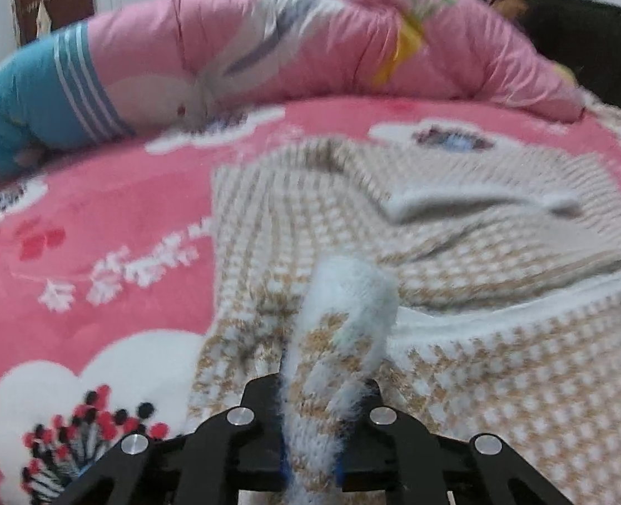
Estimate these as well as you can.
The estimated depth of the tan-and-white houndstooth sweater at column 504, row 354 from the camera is 15 centimeters.
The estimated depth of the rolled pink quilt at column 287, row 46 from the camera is 57 centimeters.
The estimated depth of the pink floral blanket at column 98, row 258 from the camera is 27 centimeters.
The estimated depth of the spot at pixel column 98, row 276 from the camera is 25 centimeters.
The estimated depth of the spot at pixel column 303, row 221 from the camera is 24 centimeters.
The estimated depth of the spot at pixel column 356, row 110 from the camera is 56 centimeters.
